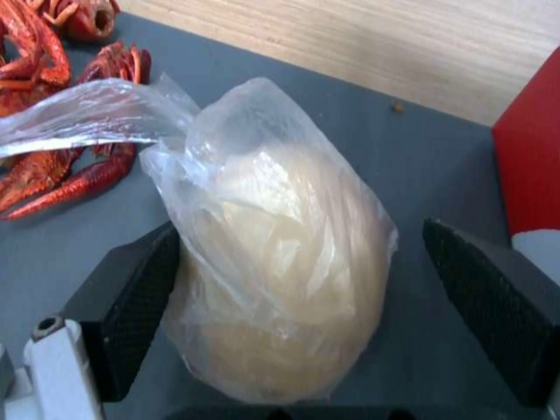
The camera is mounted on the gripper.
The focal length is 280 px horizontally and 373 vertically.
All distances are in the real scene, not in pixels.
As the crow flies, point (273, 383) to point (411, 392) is 6.8 cm.
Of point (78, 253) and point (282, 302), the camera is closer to point (282, 302).
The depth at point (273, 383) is 9.4 cm.
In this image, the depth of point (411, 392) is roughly 12.3 cm.
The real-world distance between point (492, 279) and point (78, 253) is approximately 16.5 cm.
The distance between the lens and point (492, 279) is 8.5 cm.
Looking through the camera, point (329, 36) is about 23.8 cm away.
